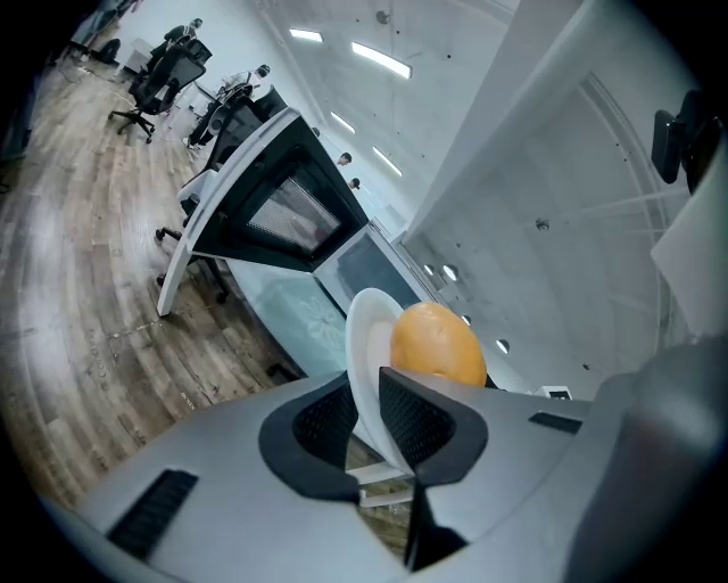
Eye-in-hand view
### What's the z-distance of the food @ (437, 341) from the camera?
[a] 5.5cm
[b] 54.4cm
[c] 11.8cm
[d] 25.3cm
c

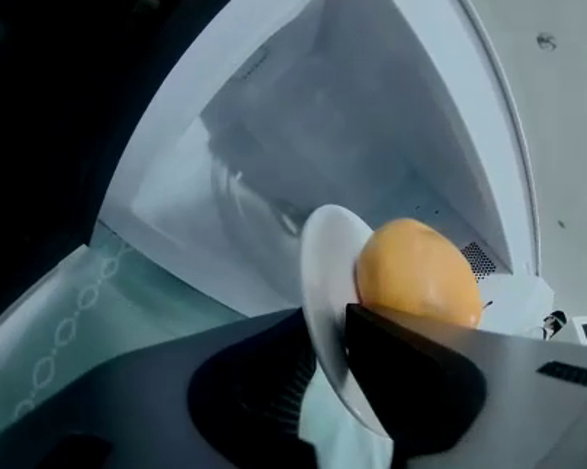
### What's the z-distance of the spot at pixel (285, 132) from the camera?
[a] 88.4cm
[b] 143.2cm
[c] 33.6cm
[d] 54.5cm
c

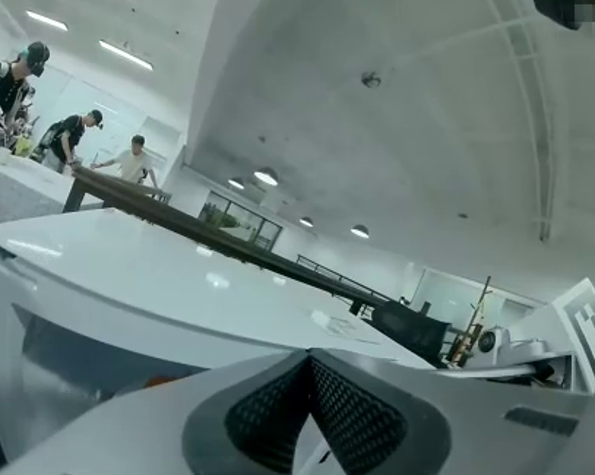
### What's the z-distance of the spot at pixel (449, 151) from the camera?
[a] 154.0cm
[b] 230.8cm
b

